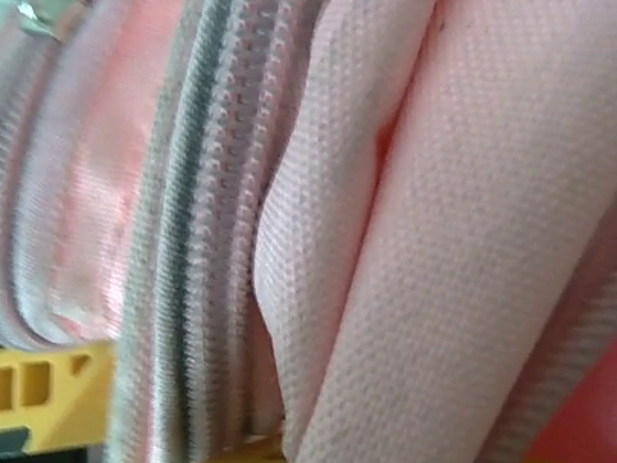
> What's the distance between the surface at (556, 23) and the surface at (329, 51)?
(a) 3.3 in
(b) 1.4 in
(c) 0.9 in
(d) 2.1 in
c
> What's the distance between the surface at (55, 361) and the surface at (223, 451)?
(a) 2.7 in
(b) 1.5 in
a
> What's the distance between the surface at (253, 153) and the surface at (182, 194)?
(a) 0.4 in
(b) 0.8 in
a
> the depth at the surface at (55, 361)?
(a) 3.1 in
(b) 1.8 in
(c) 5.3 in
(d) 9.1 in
c
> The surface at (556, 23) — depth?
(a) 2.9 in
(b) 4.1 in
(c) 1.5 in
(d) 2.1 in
d
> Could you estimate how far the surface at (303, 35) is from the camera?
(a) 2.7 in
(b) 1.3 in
a
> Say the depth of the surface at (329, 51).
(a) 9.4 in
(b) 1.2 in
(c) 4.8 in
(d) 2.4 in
d
